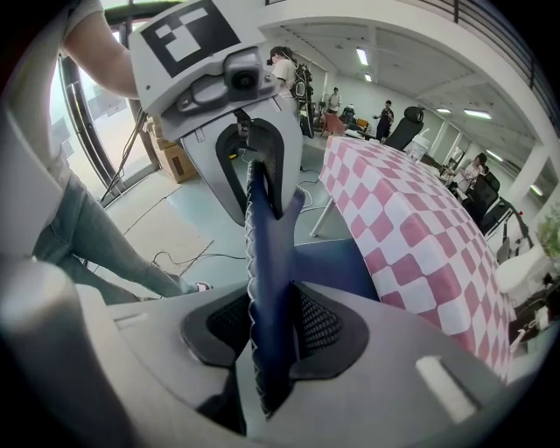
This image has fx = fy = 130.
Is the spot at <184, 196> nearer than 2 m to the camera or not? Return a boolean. True
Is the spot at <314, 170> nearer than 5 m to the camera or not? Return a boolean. True
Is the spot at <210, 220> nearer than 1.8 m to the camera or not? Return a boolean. True
